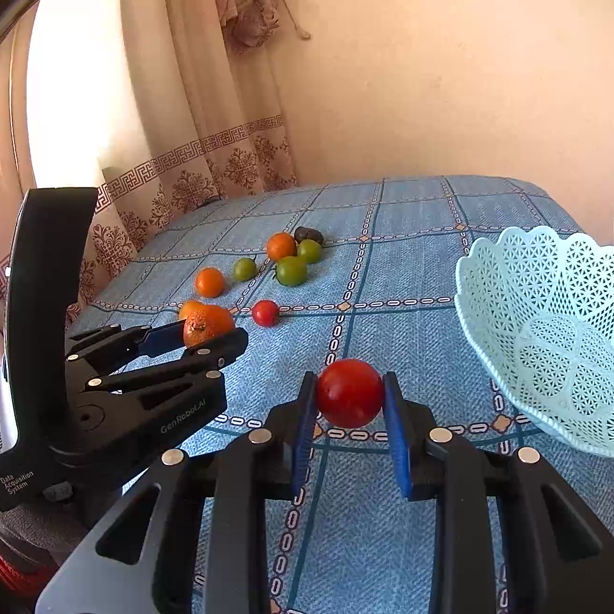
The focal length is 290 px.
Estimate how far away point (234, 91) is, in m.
0.665
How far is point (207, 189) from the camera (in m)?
0.711
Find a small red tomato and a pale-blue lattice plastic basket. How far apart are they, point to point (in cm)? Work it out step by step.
Small red tomato: at (349, 388), depth: about 10.7 cm
Pale-blue lattice plastic basket: at (581, 338), depth: about 18.3 cm
Offset across the image: about 19.3 cm
Depth offset = 18.3 - 10.7 = 7.6 cm
Total distance = sqrt(offset across the image^2 + depth offset^2) = sqrt(19.3^2 + 7.6^2) = 20.7 cm
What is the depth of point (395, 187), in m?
0.517
